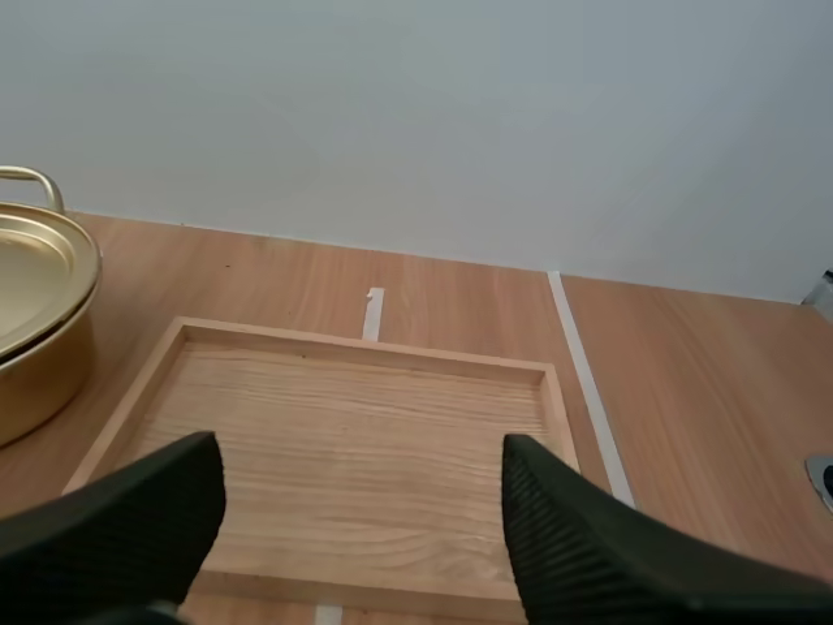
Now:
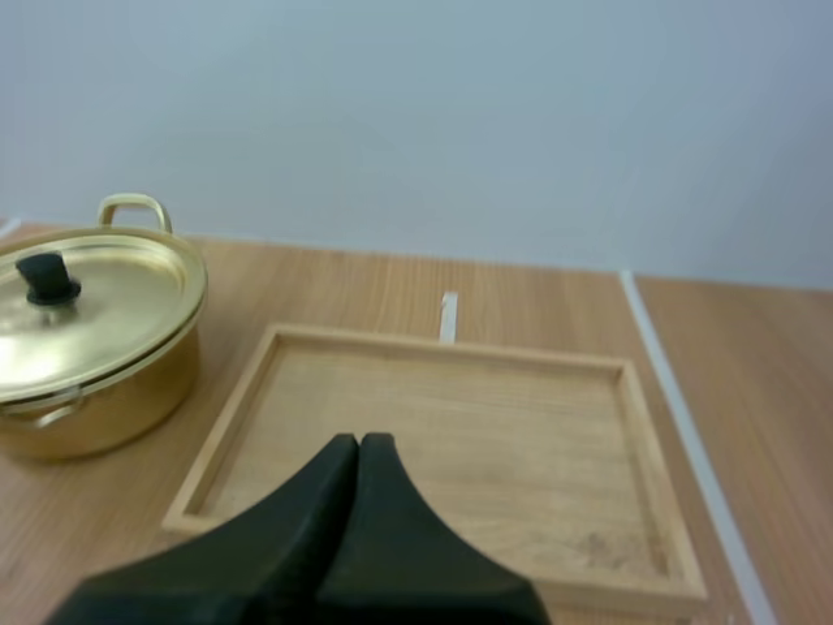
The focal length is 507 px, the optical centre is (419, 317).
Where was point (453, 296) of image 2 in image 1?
[379, 291]
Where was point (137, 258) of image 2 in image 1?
[19, 238]
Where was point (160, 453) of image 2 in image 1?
[39, 460]
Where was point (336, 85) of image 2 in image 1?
[259, 60]
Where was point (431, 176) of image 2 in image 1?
[360, 165]
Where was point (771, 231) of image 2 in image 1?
[690, 239]
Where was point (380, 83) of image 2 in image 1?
[307, 63]
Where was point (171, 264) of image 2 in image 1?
[59, 247]
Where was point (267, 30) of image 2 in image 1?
out of view
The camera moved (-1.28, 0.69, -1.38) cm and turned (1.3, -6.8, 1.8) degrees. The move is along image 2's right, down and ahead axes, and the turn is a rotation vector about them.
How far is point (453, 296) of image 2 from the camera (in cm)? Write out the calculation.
Same point in image 1: (379, 291)
Lens distortion: small
With the camera's turn undone = (379, 291) rotated by (-1.3, 6.8, -1.8) degrees = (439, 303)
Disparity in x = 439 - 453 = -14 px
Pixels from centre = 439 - 419 = 20 px
Depth = (focal length * move right - pixels from centre * move ahead) / disparity = (507 * (-1.28) - 20 * (-1.38)) / (-14) = (-648.96 - (-27.6)) / (-14) = -621.36 / (-14) = 44.4 cm
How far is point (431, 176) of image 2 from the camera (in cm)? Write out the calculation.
Same point in image 1: (360, 165)
Lens distortion: small
With the camera's turn undone = (360, 165) rotated by (-1.3, 6.8, -1.8) degrees = (416, 179)
Disparity in x = 416 - 431 = -15 px
Pixels from centre = 416 - 419 = -3 px
Depth = (focal length * move right - pixels from centre * move ahead) / disparity = (507 * (-1.28) - (-3) * (-1.38)) / (-15) = (-648.96 - 4.14) / (-15) = -653.1 / (-15) = 43.5 cm
